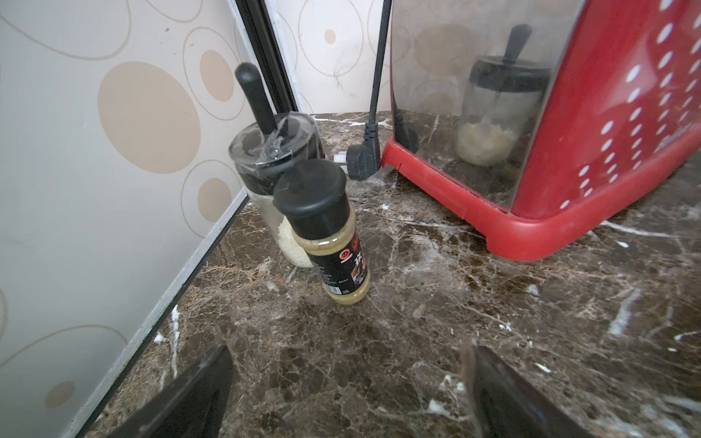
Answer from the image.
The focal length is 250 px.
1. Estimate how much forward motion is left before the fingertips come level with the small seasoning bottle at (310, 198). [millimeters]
About 55 millimeters along the axis.
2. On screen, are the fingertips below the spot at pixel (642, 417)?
No.
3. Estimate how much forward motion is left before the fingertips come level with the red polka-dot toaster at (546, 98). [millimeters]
About 71 millimeters along the axis.
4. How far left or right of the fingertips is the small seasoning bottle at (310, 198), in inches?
Estimate: 0.8 inches left.
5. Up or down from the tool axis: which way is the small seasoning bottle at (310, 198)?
The gripper should go up.
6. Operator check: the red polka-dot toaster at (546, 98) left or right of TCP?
The answer is right.
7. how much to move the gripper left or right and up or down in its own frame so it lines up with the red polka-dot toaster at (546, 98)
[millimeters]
You'd move 98 millimeters right and 83 millimeters up.
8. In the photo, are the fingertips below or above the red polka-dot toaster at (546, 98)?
In the photo, the fingertips are below the red polka-dot toaster at (546, 98).
